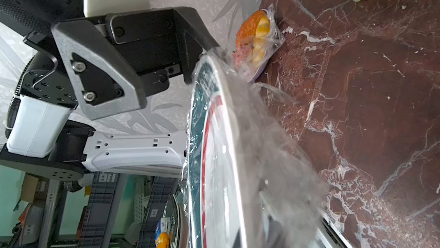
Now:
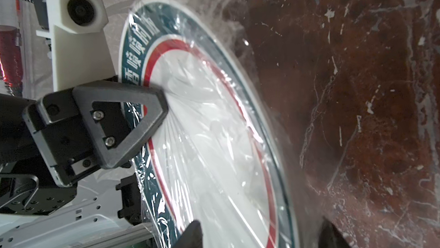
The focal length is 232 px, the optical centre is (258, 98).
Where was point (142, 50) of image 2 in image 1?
moved
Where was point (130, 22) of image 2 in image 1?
moved
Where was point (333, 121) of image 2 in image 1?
[435, 170]
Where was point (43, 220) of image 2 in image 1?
[132, 134]
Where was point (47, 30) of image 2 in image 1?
moved
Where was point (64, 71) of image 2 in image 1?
moved
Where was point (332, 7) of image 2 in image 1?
out of view
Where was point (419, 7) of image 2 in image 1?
out of view
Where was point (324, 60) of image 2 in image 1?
out of view
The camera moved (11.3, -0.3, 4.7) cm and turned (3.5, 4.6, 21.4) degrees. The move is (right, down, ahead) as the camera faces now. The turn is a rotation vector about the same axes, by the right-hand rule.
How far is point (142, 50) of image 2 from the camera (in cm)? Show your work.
In image 1: it moved, so can't triangulate
Depth ≈ 15.2 cm
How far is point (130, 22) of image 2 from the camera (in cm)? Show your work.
In image 1: it moved, so can't triangulate
Depth ≈ 14.2 cm
